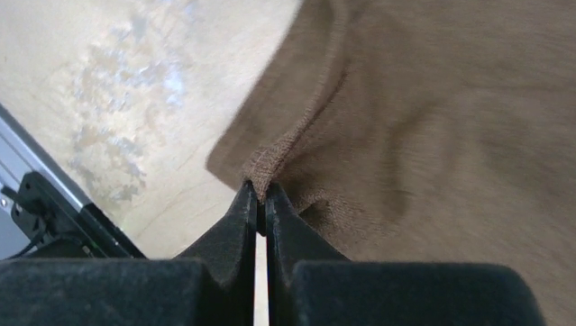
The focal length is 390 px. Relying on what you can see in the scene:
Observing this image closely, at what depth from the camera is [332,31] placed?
0.23 meters

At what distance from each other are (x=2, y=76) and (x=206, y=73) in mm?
236

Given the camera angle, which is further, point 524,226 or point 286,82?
point 286,82

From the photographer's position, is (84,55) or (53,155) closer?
(84,55)

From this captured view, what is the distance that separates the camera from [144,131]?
0.30 metres

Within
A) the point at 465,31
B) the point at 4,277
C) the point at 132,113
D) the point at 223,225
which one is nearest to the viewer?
the point at 4,277

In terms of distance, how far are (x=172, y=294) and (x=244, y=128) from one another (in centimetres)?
22.8

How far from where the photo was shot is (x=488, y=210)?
216 millimetres

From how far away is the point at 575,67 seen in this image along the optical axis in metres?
0.19

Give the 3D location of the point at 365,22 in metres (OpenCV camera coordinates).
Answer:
(0.043, -0.079, 0.218)

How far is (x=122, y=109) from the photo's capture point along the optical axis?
1.009 feet

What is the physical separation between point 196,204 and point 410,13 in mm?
201

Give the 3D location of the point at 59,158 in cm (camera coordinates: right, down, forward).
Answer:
(-21.4, -0.4, 35.4)

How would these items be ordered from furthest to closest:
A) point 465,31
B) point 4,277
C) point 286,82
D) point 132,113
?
point 132,113
point 286,82
point 465,31
point 4,277

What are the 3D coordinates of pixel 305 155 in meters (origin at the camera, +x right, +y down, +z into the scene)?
(0.009, -0.005, 0.225)

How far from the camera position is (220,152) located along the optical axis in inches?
10.54

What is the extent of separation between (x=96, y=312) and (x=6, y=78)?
1.385 ft

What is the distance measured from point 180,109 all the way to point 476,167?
19.8cm

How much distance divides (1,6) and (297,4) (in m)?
0.29

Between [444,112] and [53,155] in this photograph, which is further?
[53,155]

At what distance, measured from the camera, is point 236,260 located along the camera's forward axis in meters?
0.08

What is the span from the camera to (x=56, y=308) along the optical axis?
0.03m

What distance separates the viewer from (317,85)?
0.759ft
